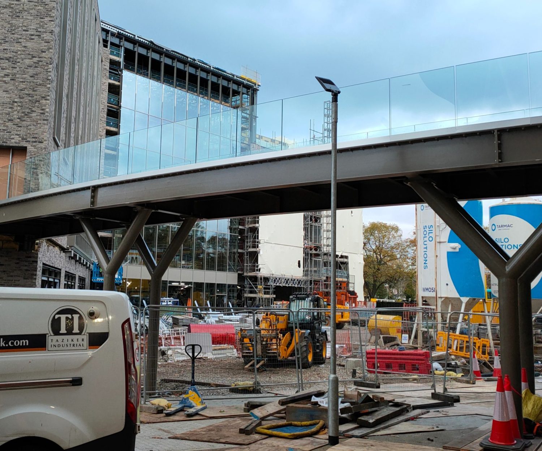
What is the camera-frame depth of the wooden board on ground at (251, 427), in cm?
931.2
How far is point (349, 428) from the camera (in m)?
9.660
